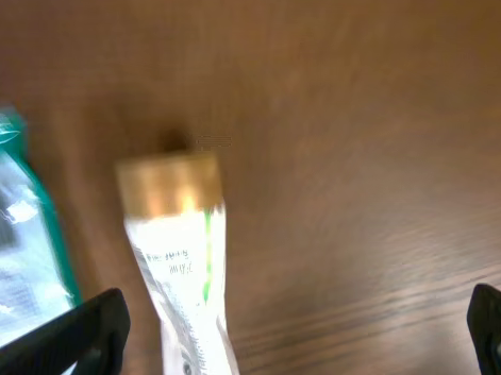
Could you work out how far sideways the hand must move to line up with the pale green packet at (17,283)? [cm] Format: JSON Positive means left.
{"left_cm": 14.2}
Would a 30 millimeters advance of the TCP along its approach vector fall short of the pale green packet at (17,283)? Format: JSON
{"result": true}
